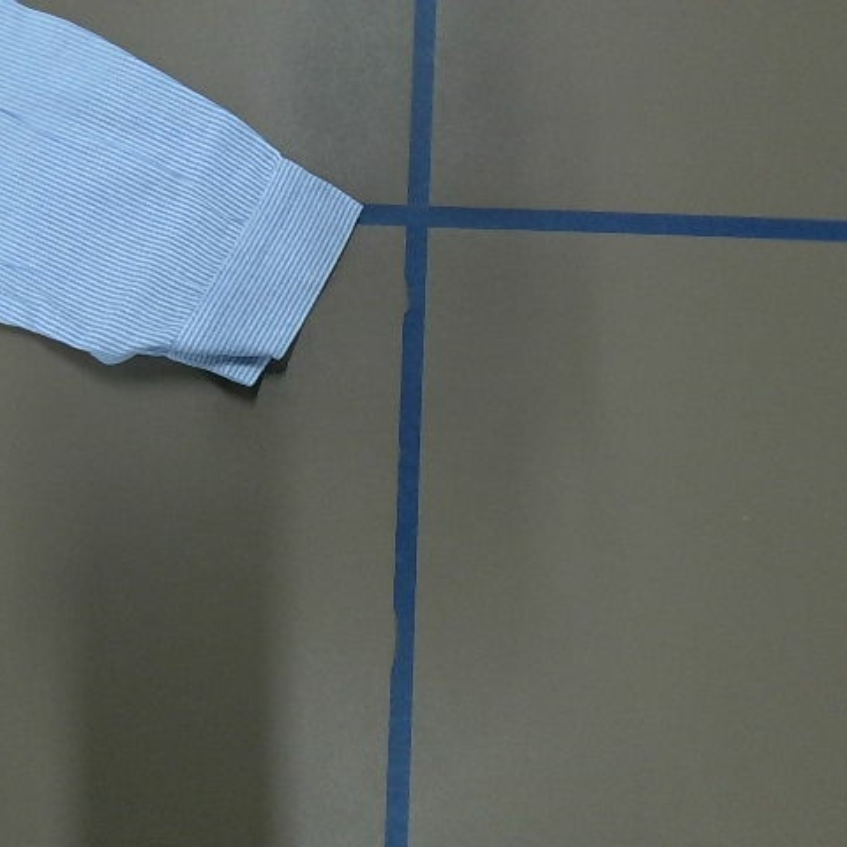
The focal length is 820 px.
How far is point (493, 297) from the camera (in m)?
0.378
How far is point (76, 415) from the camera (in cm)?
37.3
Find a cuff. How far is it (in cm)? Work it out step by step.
Position in the image: (249, 316)
Opposite edges: (217, 372), (325, 184)
Size in pixels = sqrt((325 - 217)^2 + (372 - 184)^2) = 217 px
Actual size: about 10.1 cm
Depth = focal length * actual size / size in pixels = 820 * 10.1 / 217 = 38.2 cm
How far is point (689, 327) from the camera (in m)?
0.377
